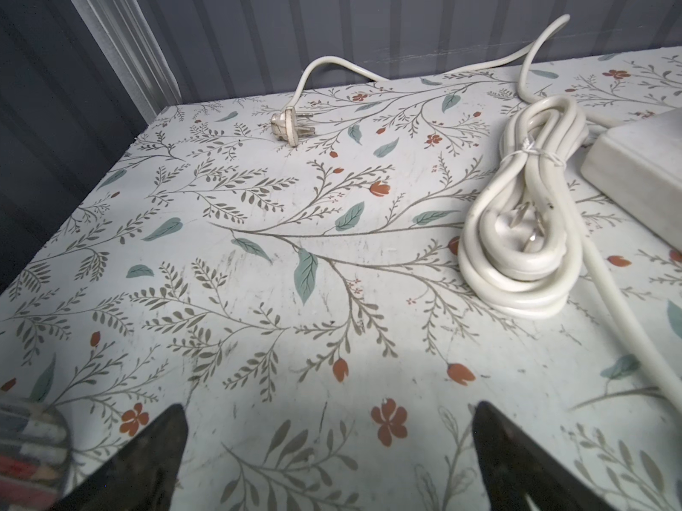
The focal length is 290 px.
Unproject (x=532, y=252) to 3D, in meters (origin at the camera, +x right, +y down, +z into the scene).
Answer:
(0.091, -0.001, 0.141)

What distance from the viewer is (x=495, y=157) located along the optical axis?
0.228 meters

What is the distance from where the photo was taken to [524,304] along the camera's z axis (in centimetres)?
13.8

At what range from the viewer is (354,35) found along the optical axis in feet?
1.133

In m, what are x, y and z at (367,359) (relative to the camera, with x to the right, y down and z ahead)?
(0.013, 0.050, 0.147)

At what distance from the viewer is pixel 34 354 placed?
171 mm

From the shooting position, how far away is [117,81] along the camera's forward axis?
0.350m

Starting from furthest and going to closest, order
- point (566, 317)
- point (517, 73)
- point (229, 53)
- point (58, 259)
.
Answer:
point (229, 53) → point (517, 73) → point (58, 259) → point (566, 317)

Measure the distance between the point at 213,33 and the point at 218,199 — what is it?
0.249m

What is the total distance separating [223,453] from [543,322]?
16.5 centimetres

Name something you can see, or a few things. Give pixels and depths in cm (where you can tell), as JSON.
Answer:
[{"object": "plug", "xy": [288, 125], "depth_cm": 25.1}, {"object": "counter", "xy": [229, 265], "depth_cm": 19.6}, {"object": "tied bundled cord", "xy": [526, 221]}]

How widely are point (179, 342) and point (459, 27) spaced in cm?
40.7

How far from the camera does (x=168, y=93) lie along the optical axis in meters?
0.398

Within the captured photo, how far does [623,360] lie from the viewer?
135 millimetres

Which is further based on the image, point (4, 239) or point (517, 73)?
point (517, 73)

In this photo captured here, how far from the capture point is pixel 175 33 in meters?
0.355

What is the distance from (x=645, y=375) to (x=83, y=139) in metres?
0.485

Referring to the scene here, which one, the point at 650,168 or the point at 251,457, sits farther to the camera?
the point at 650,168
